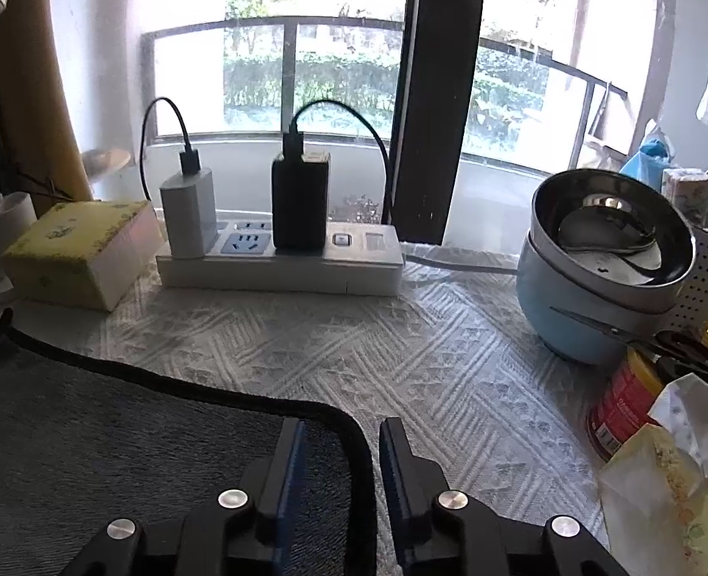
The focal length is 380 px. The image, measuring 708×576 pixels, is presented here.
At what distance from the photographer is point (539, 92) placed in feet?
4.896

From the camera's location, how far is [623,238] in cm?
20.7

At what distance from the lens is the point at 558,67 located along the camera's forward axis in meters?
1.414

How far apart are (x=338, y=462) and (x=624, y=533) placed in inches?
5.85

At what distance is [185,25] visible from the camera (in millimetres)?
830

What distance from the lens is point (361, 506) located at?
0.459 feet

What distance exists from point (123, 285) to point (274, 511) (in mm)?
248

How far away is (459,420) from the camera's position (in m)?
0.189

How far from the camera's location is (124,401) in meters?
0.170

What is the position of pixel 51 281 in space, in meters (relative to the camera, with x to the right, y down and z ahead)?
(-0.231, -0.012, 0.220)

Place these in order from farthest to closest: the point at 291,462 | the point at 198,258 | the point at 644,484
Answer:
the point at 198,258 > the point at 644,484 > the point at 291,462

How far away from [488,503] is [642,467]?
0.079 m

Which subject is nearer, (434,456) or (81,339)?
(434,456)

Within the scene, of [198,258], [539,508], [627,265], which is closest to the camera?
[539,508]

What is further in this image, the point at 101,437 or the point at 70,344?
the point at 70,344

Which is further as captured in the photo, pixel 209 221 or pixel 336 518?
pixel 209 221

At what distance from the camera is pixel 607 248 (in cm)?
20.8

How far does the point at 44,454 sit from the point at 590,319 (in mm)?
302

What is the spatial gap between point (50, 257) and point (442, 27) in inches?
16.08

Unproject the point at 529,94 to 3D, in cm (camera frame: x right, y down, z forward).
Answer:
(83.4, -94.5, 148.9)

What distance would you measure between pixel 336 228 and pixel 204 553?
272 mm

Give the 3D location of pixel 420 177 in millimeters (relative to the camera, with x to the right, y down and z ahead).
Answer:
(75, -125, 408)

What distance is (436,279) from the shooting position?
1.003ft
